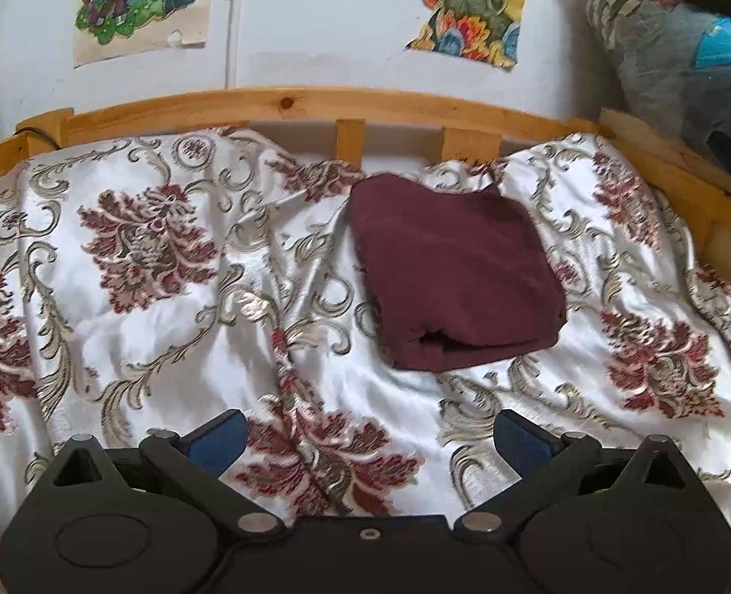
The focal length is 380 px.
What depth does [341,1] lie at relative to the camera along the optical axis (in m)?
0.518

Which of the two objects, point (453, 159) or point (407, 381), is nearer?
point (407, 381)

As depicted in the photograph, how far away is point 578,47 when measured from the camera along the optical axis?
62.0 centimetres

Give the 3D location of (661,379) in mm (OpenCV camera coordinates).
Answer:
(315, 82, 311)

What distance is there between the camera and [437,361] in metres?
0.322

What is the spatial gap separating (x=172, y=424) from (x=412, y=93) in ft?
1.937

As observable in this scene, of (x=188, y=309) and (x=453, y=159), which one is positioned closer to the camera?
(x=188, y=309)

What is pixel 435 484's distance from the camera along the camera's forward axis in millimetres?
230

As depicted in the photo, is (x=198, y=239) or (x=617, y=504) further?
(x=198, y=239)

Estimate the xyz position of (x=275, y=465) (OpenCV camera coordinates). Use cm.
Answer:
(-6.0, 11.1, 23.2)

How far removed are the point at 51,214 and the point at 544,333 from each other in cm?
51.5

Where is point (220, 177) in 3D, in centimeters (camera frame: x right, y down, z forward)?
(-19.9, -16.6, 48.3)

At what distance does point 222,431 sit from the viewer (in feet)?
0.384

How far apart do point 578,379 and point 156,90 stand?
2.419 ft

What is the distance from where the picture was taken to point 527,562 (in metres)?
0.044

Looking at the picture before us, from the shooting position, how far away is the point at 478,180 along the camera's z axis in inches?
23.16

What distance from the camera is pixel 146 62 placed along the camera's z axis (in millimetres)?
483

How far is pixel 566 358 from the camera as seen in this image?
34.1 centimetres

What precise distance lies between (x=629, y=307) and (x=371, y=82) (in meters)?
0.548

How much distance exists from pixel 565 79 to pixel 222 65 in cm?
69.6

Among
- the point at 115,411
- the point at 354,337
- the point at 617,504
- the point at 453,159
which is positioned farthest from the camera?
the point at 453,159

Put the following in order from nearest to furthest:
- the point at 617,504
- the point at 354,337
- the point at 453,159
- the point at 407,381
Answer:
1. the point at 617,504
2. the point at 407,381
3. the point at 354,337
4. the point at 453,159

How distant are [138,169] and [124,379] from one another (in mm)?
284
